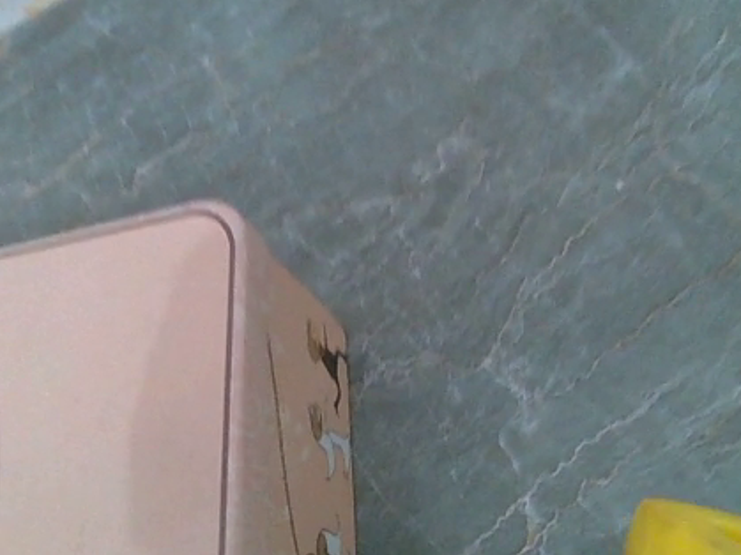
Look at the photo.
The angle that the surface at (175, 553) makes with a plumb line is 89 deg.
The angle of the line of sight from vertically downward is 29 deg.
